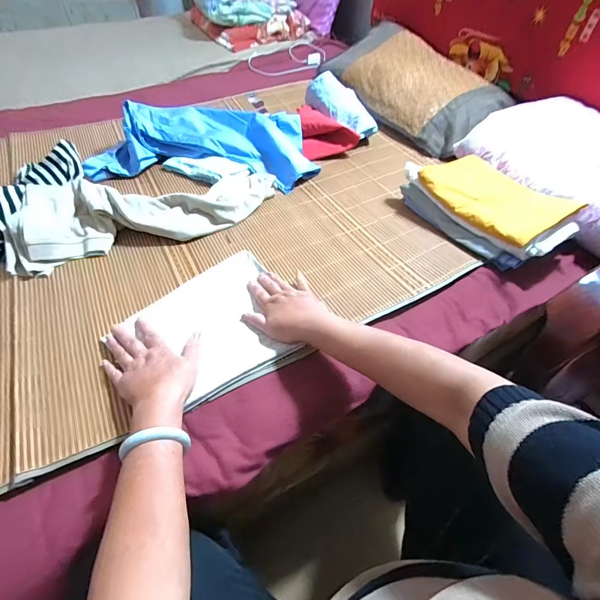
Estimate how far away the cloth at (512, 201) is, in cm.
69.5
